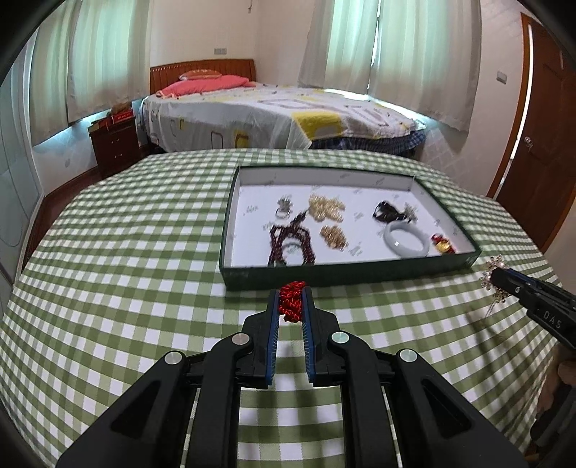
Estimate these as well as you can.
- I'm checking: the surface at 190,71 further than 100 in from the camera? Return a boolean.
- False
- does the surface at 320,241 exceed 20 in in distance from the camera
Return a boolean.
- False
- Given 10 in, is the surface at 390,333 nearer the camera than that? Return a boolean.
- True
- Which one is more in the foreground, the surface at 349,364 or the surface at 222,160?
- The surface at 349,364.
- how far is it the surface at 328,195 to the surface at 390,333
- 9 in.
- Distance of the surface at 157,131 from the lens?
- 52 in.
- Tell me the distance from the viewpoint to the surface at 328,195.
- 13 in.
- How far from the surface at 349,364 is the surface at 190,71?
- 99 in.
